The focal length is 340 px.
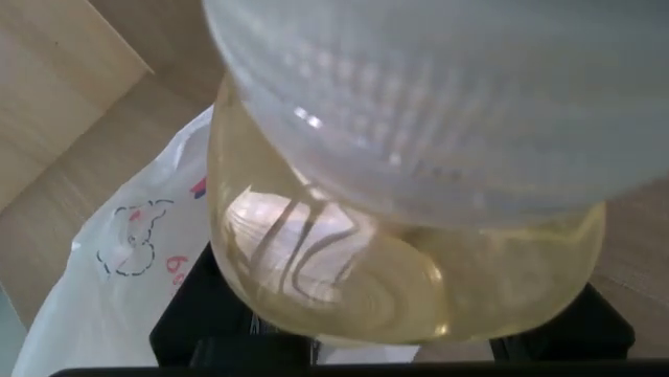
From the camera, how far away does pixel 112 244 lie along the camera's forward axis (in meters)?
0.23

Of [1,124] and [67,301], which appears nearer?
[67,301]

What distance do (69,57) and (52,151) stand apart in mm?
133

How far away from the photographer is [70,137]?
47.9 centimetres

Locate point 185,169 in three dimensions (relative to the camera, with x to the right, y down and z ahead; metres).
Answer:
(-0.116, -0.014, 0.266)

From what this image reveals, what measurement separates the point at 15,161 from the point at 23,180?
30mm

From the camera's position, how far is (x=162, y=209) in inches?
10.37

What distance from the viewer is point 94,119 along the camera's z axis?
49.3 centimetres

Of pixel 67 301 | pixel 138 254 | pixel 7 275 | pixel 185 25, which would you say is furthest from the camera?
pixel 185 25

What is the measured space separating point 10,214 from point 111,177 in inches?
5.93

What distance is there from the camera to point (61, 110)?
18.02 inches

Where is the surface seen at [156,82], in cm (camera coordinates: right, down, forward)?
(-27.5, -16.2, 52.5)

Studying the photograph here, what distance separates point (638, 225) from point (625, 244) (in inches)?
0.76

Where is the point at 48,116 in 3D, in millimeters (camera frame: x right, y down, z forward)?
(-382, -93, 451)

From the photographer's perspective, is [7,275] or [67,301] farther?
[7,275]

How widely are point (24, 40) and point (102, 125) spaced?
131 mm

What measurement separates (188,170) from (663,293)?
348 mm

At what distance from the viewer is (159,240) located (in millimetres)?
266

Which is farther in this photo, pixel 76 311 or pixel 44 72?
pixel 44 72

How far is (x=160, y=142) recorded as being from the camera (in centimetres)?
44.6

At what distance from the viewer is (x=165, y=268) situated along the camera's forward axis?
0.27 m

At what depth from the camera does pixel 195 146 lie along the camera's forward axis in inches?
10.41

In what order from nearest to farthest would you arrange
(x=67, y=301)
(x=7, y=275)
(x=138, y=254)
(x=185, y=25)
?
1. (x=67, y=301)
2. (x=138, y=254)
3. (x=7, y=275)
4. (x=185, y=25)
